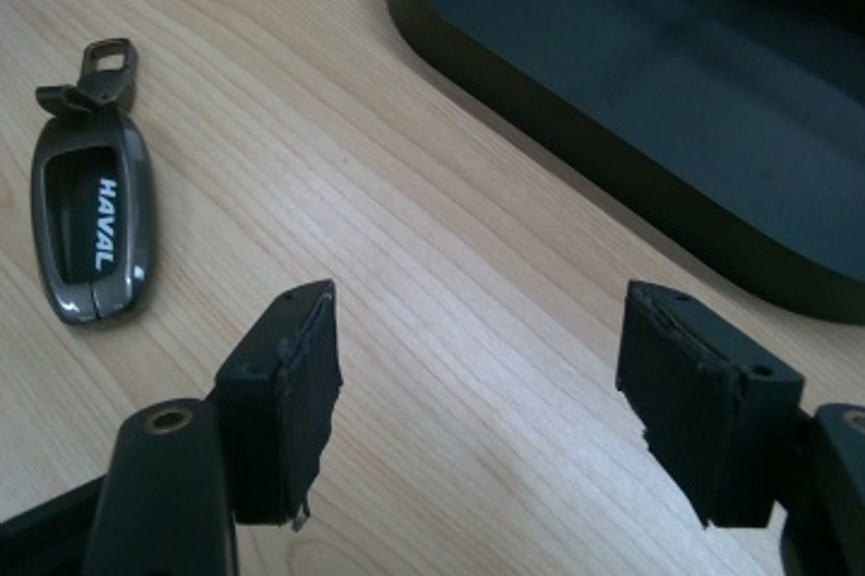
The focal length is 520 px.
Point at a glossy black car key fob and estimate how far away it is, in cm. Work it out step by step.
Location: (92, 219)
Opposite edges: (32, 181), (150, 181)
Apparent size = 150 − 32 = 118 px
Actual size ≈ 4.0 cm
Depth = focal length × actual size / apparent size = 520 × 4.0 / 118 = 17.6 cm
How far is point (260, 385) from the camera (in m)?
0.066
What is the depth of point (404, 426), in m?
0.171
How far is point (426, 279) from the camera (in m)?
0.192
